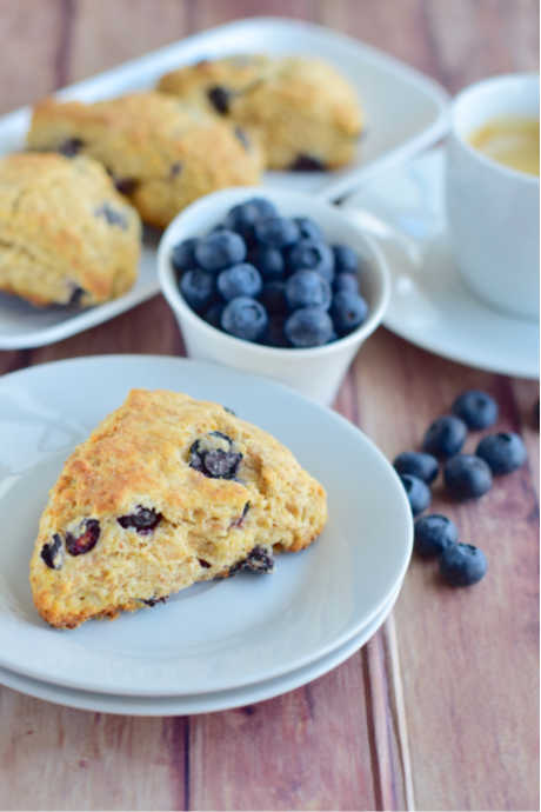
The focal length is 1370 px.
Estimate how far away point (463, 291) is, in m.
0.518
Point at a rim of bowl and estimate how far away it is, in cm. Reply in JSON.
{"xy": [254, 346], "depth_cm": 43.2}
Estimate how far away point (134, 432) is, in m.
0.393
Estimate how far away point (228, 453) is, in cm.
39.6
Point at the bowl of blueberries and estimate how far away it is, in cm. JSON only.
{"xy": [273, 286], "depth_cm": 44.9}
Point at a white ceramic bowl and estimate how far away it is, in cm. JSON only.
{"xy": [256, 357], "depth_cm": 43.5}
